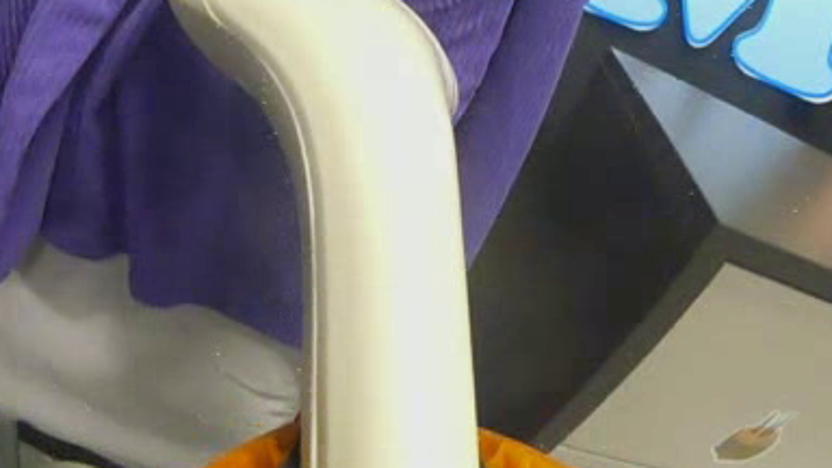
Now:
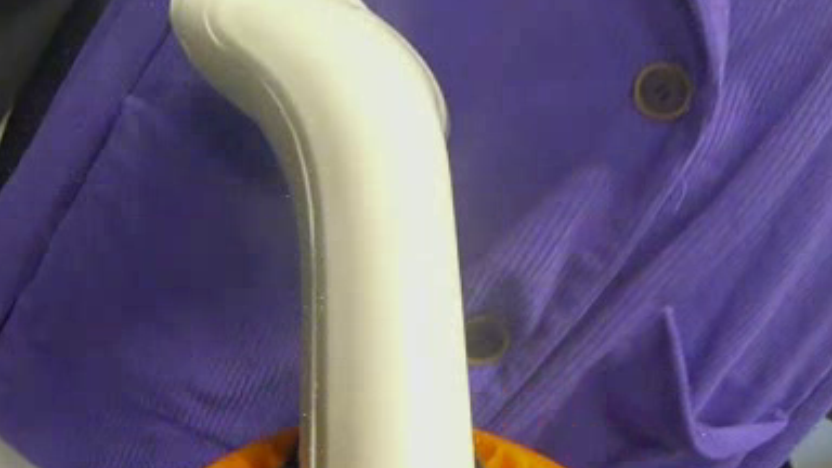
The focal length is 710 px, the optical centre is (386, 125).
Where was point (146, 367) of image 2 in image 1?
out of view
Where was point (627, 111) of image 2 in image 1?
out of view
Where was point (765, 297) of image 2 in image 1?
out of view
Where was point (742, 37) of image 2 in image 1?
out of view
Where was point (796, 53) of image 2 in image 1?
out of view
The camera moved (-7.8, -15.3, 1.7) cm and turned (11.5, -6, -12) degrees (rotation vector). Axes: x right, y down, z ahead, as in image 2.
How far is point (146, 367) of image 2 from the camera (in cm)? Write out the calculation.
In image 1: out of view, so can't triangulate
Depth ≈ 27.7 cm
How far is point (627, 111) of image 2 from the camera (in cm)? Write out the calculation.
In image 1: out of view, so can't triangulate
Depth ≈ 23.9 cm
